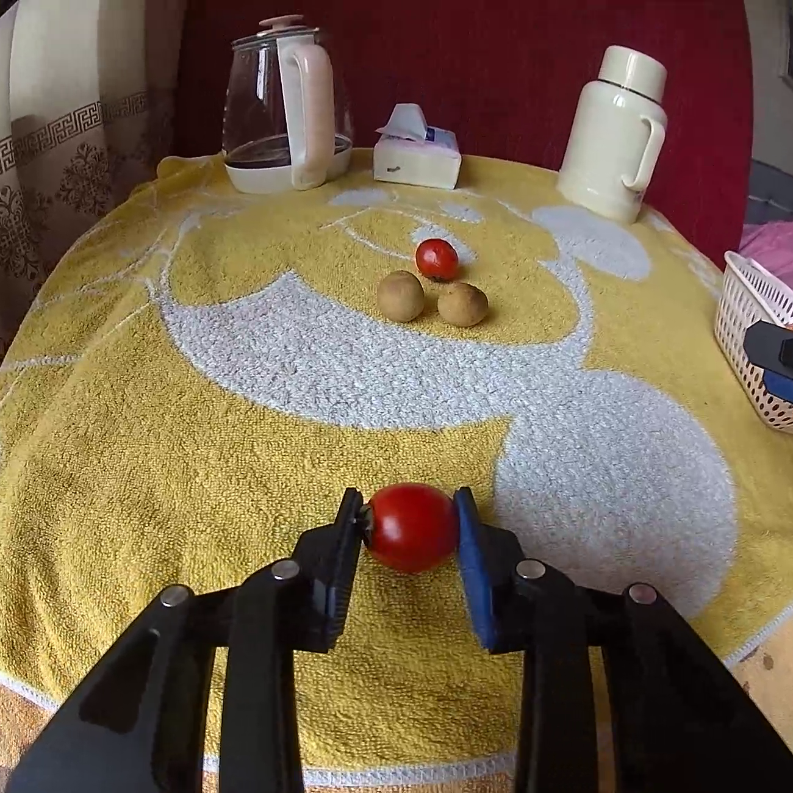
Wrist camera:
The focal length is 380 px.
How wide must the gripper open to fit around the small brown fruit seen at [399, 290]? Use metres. Maybe 0.026 metres.
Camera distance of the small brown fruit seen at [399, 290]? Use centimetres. 19.4 centimetres or so.
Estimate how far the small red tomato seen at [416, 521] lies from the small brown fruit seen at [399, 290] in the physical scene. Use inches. Around 5.1 inches, point to point.
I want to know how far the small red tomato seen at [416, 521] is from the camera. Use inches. It's about 4.2 inches away.
